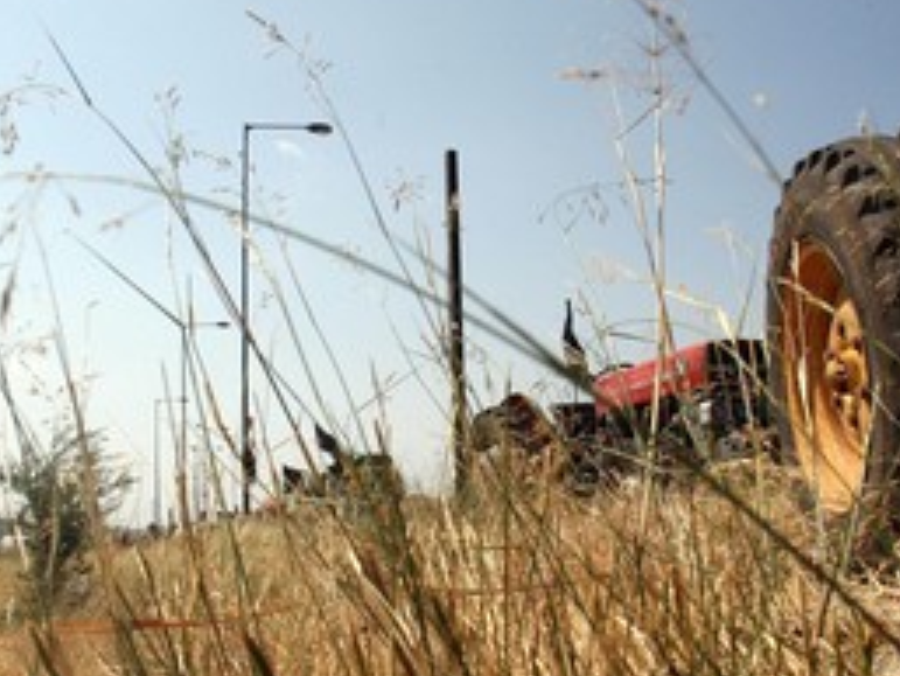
**how far apart the yellow wheel rim located at x=828, y=376 and the large tractor tire located at x=870, y=327
(Unit: metres)**
Straight line: 0.87 m.

**Between the yellow wheel rim and the large tractor tire, which is further from where the shot was taken?**
The yellow wheel rim is the more distant one.

**What is the real-world size of the yellow wheel rim at its longest? (Unit: metres)**
Estimated 1.05 m.

